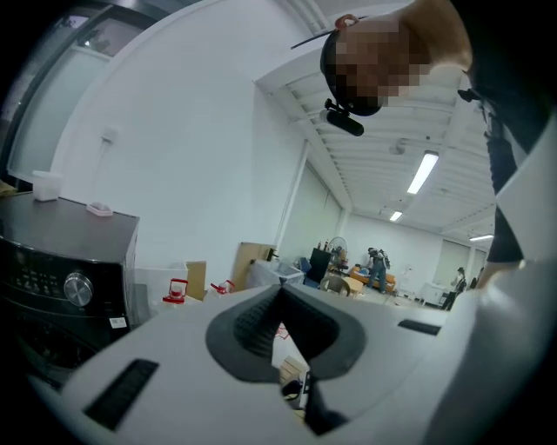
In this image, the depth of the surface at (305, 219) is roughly 265 centimeters.
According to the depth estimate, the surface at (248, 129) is 108 centimeters from the camera.
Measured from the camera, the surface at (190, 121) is 70 centimeters away.
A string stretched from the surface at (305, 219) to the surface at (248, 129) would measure 196 centimeters.
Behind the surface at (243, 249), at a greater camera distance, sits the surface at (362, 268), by 290 centimeters.
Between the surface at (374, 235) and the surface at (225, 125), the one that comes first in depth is the surface at (225, 125).
